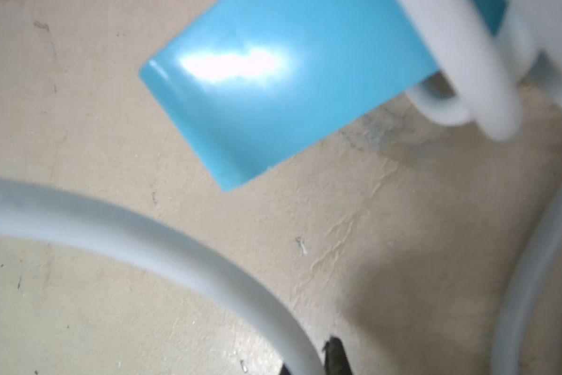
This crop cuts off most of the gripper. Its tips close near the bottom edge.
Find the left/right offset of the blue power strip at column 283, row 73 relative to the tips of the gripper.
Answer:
Left: 0.7 cm.
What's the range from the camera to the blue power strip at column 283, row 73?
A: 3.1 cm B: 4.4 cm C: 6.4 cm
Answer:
C: 6.4 cm
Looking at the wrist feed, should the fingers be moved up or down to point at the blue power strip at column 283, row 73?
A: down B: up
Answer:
B: up
